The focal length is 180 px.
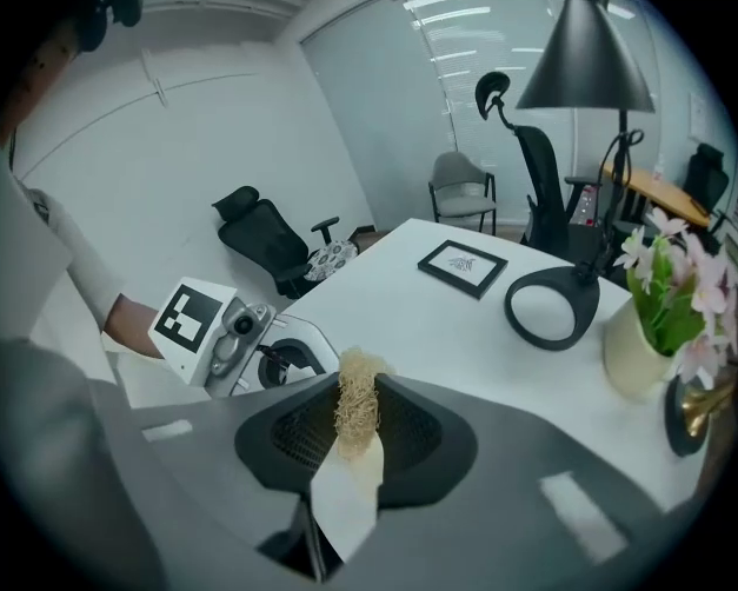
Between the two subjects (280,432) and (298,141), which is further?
(298,141)

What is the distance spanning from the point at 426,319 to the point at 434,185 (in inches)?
54.10

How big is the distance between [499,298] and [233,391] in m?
0.378

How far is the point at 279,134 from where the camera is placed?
109.1 cm

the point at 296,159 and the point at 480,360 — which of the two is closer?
the point at 480,360

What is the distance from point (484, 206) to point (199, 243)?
1995 millimetres

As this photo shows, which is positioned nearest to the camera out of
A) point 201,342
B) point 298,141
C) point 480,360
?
point 201,342

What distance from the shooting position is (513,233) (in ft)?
4.512

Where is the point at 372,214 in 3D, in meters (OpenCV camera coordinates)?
(0.048, -1.020, 2.124)

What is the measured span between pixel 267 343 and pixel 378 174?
2051 mm

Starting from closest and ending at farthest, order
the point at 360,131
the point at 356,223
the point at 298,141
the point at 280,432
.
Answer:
the point at 280,432 < the point at 298,141 < the point at 360,131 < the point at 356,223

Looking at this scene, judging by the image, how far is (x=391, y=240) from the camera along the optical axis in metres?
0.503

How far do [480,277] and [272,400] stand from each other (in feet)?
1.147

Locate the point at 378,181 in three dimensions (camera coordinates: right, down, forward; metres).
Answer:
(0.110, -1.252, 1.754)

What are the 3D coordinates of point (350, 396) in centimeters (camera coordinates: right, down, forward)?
(-1.1, 5.8, 9.6)

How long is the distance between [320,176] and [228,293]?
184.1 centimetres

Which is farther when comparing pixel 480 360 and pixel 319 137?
pixel 319 137

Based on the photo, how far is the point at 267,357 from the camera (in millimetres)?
145

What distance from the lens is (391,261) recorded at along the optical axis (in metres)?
0.433

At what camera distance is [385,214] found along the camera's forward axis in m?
2.042

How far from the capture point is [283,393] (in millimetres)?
71

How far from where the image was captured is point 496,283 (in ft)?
0.948

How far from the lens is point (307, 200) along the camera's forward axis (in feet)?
4.950
